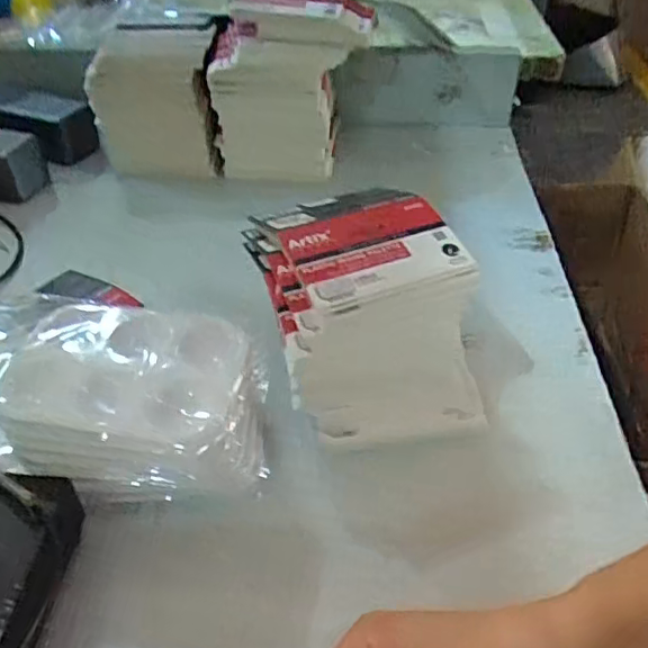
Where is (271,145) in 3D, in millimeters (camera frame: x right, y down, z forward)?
(-51, -172, 628)

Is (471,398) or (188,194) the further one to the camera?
(188,194)

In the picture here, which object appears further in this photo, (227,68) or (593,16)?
(593,16)

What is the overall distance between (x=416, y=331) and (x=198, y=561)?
6.89 inches

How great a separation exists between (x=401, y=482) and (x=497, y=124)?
497 millimetres

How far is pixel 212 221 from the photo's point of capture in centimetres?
58.6

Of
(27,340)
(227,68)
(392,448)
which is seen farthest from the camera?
(227,68)

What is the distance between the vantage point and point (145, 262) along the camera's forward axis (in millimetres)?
568

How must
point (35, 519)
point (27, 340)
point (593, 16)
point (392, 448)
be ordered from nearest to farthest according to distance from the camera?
point (35, 519) → point (27, 340) → point (392, 448) → point (593, 16)

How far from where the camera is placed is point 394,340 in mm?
379

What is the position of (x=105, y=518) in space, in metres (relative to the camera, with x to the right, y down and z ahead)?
(-0.121, 0.107, 0.362)

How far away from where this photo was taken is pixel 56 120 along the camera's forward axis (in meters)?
0.668

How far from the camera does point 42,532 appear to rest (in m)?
0.306

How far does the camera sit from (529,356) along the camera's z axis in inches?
18.55

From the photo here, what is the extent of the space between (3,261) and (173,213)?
149 mm

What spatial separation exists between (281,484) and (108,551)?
99mm

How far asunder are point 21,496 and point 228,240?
0.299 metres

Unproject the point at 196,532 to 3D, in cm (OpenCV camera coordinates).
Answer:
(-7.0, 11.4, 36.0)

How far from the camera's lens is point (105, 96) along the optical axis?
62.0 cm

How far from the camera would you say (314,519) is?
1.199 ft

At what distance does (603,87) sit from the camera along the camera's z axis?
2184 millimetres

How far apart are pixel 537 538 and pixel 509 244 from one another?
0.285 meters

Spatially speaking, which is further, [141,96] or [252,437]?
[141,96]
